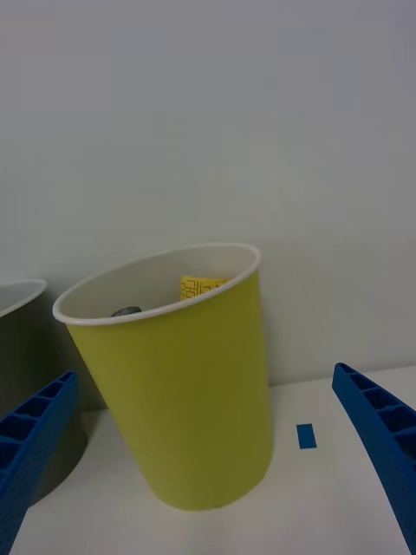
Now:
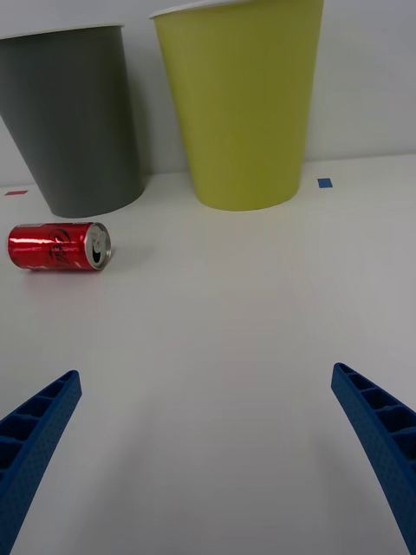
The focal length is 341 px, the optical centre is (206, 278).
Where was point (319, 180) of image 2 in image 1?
[298, 429]
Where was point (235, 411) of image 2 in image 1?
out of view
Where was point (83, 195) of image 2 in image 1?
out of view
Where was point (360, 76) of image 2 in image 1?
[324, 297]
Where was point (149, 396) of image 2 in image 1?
out of view
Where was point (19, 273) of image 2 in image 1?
out of view
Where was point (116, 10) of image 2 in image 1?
[48, 261]
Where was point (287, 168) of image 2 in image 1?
[249, 451]
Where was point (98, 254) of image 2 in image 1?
out of view
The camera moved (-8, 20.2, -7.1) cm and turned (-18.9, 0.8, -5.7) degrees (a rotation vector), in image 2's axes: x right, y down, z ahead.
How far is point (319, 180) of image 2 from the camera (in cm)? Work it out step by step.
In image 1: (298, 429)
Lens distortion: small
Corrected for the turn = (298, 429) rotated by (18.9, -0.8, 5.7) degrees = (277, 315)
Shift in y = 315 − 180 = 135 px
Pixels from centre = 315 − 278 = 37 px
Depth = (focal length × move down − pixels from centre × move ahead) / shift = (341 × 20.2 − 37 × (-7.1)) / 135 = (6888.2 − (-262.7)) / 135 = 7150.9 / 135 = 53.0 cm
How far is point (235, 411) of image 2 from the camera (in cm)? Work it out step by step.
In image 1: out of view, so can't triangulate
Depth by eye ≈ 22.5 cm
